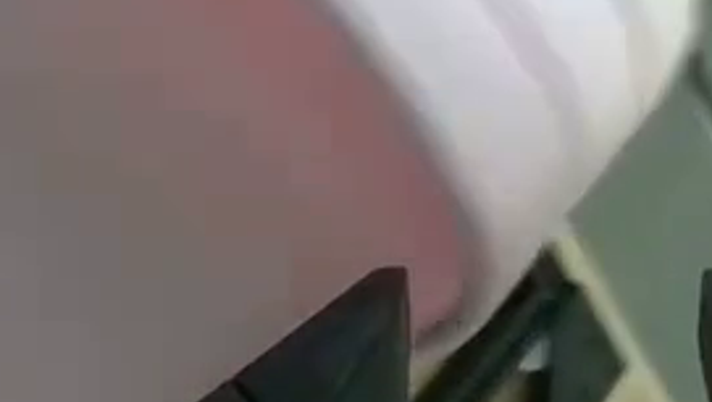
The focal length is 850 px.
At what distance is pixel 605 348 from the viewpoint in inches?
16.04

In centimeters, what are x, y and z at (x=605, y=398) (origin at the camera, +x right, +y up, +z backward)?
(12.2, -9.6, -40.9)

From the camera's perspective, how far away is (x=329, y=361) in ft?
0.260

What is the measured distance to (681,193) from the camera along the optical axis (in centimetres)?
181.1

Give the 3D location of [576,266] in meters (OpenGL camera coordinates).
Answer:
(0.105, -0.031, -0.400)

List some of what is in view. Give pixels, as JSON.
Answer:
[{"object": "pink sole", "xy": [53, 269]}]

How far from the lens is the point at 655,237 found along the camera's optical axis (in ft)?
5.818

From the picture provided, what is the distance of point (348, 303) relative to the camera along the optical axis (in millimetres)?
94

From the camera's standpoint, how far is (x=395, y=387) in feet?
0.301

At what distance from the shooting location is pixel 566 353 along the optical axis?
394mm

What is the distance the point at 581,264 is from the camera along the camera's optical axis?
40.4 centimetres
